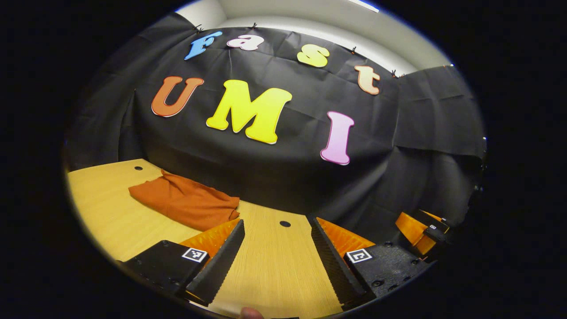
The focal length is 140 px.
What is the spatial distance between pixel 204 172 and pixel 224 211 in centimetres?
26.3

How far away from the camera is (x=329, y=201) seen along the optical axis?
75.6cm

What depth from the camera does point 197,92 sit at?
1.846 ft

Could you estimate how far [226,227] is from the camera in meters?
0.12

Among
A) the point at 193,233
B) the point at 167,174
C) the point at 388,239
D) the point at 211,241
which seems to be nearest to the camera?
the point at 211,241

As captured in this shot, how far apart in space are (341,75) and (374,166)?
2.135ft

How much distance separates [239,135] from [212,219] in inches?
16.93

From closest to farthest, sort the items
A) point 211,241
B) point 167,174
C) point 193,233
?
point 211,241 → point 193,233 → point 167,174

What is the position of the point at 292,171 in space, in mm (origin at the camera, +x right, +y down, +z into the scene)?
(46, 45, 673)

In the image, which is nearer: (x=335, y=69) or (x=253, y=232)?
(x=253, y=232)

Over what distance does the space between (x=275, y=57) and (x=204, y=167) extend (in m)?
0.78

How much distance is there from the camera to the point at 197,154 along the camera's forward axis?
609 millimetres

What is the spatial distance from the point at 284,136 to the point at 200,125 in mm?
417

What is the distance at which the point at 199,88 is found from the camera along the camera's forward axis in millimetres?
562

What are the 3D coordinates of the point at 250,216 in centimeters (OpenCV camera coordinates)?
(-14.6, 27.8, 60.1)

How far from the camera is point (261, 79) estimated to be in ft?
1.96

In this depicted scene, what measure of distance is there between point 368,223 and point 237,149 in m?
0.86

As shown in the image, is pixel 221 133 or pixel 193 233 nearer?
pixel 193 233

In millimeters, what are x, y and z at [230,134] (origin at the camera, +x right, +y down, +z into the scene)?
(-242, -152, 616)

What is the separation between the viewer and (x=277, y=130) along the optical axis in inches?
25.18

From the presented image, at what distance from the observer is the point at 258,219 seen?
1.954ft

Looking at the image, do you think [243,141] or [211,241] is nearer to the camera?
[211,241]

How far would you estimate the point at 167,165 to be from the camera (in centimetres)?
61.6
